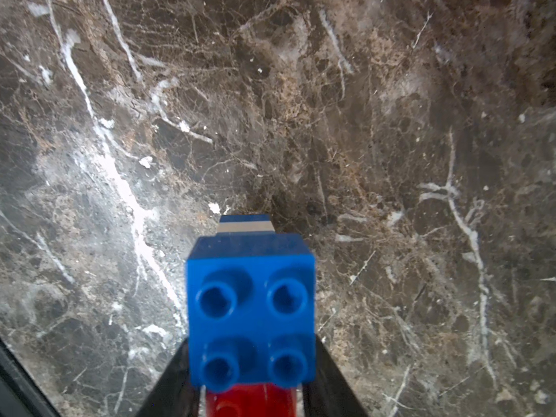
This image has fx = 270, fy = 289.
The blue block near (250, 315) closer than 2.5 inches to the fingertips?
yes
